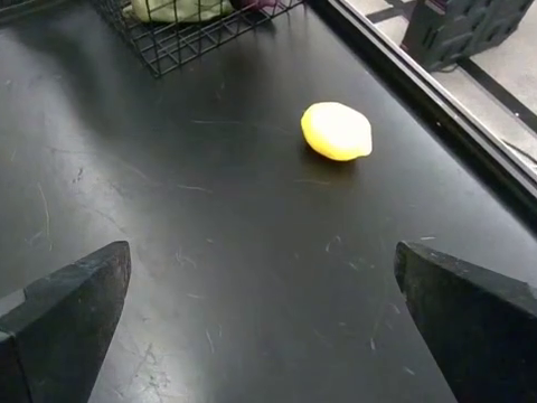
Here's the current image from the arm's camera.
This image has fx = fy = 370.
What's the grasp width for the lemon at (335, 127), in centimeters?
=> 6.1 cm wide.
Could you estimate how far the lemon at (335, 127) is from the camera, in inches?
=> About 13.1 in.
